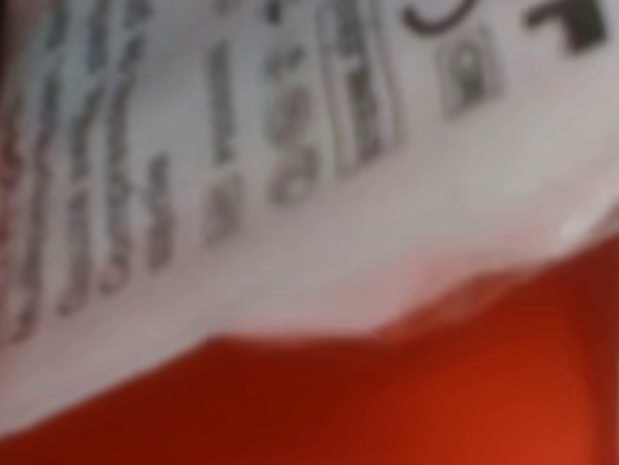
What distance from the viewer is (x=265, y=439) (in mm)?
97

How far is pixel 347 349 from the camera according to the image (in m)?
0.102

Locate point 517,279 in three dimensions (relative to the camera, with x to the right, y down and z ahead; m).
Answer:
(0.017, 0.004, 0.101)

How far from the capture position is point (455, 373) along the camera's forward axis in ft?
0.326

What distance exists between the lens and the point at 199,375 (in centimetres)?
10.2

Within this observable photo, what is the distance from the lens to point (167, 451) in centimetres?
9.8

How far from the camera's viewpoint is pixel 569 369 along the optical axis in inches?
3.87

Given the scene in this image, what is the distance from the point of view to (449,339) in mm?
101

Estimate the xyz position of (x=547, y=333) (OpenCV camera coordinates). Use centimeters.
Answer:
(1.9, 0.8, 10.0)

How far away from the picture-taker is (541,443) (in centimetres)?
9.5

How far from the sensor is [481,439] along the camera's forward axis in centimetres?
9.6

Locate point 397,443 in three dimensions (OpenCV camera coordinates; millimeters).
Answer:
(7, 16, 96)
